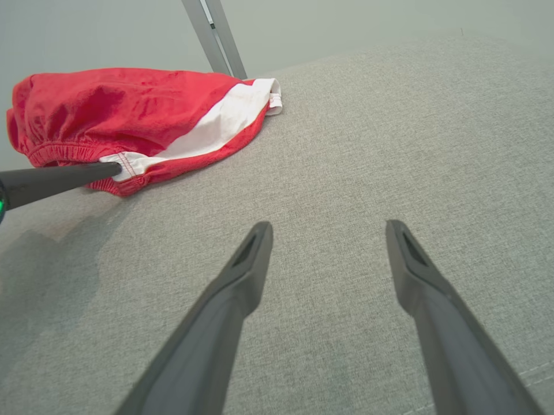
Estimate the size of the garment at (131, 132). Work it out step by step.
Physical size ≈ 25.6 cm
Edge pixels: (8, 132), (258, 132)
Apparent size = 258 - 8 = 250 px
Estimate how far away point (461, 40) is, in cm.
40.4
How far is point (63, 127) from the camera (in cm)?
24.9
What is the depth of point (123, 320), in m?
0.192
